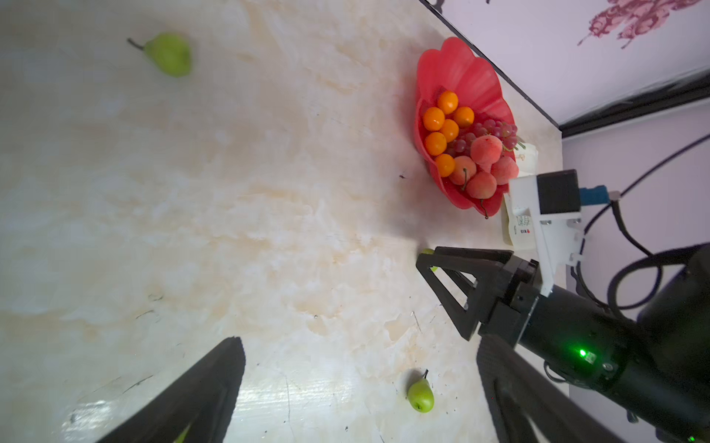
From the end effector's own viewpoint, up or down to point at the red fruit bowl @ (449, 69)? Tell me briefly. -> Nudge it up.
gripper pushed 20cm where it points... still short of the orange ball @ (445, 160)? Yes or no? -> yes
How far are the pincers' tips from the green fruit @ (420, 395)? Tell me briefly. -> 28.3cm in a straight line.
Sideways distance, fingertips to the orange ball @ (445, 160)? Tell me briefly. -> Just about 13.2cm right.
